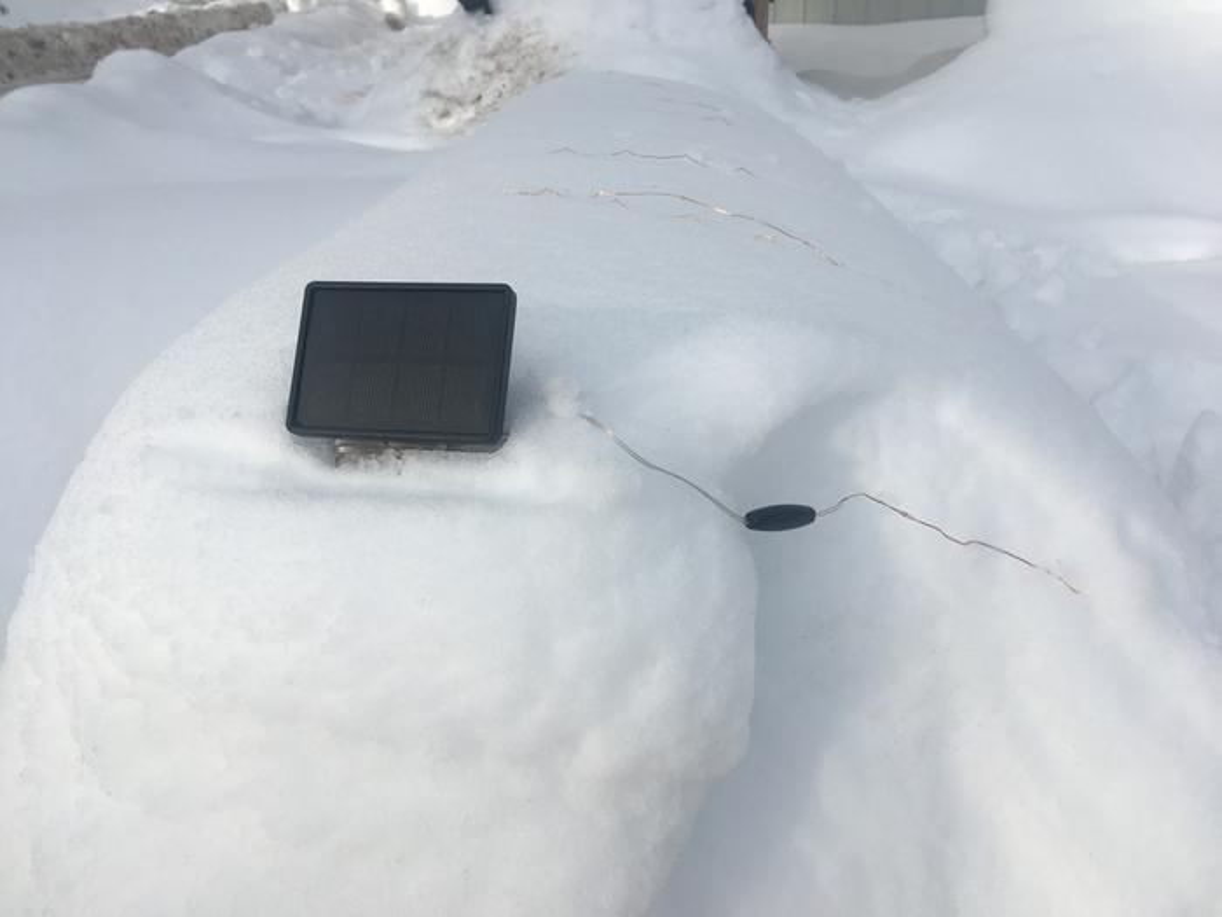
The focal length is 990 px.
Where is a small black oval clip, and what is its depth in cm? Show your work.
Pixel: (779, 517)
Endpoints: (742, 519), (816, 514)
Size in pixels = sqrt((816 - 742)^2 + (519 - 514)^2) = 74 px
Real size ≈ 4.2 cm
Distance = focal length * real size / size in pixels = 990 * 4.2 / 74 = 56.2 cm
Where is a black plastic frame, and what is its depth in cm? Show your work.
Pixel: (398, 435)
Endpoints: (294, 369), (508, 379)
Size in pixels = sqrt((508 - 294)^2 + (379 - 369)^2) = 214 px
Real size ≈ 11.1 cm
Distance = focal length * real size / size in pixels = 990 * 11.1 / 214 = 51.4 cm
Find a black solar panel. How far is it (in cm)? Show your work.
Pixel: (404, 364)
Endpoints: (294, 367), (508, 358)
Size in pixels = sqrt((508 - 294)^2 + (367 - 358)^2) = 214 px
Real size ≈ 11.4 cm
Distance = focal length * real size / size in pixels = 990 * 11.4 / 214 = 52.7 cm
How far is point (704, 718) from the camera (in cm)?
51.3
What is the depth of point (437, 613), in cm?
48.8
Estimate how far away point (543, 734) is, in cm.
48.7
